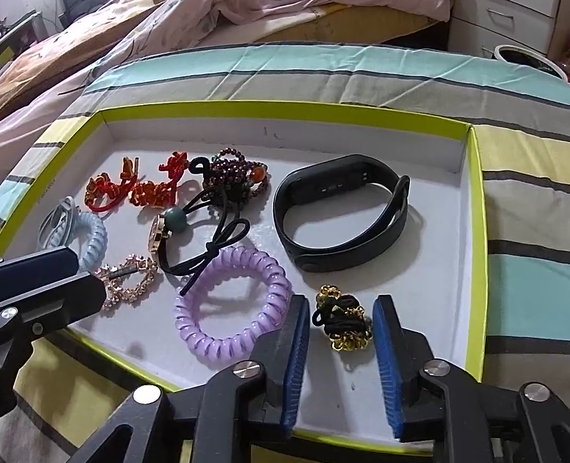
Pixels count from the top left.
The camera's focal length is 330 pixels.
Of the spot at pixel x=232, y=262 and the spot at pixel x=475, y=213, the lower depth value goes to the spot at pixel x=475, y=213.
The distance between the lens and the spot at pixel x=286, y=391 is 76 millimeters.
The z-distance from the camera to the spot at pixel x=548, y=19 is 593 millimeters.
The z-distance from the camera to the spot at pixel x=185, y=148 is 220 millimeters.
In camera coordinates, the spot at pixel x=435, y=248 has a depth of 142 millimeters.
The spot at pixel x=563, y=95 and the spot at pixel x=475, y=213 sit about 212 millimeters from each other.
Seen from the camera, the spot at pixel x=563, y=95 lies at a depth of 194 millimeters.
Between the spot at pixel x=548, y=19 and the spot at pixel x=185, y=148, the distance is 1088 millimeters.
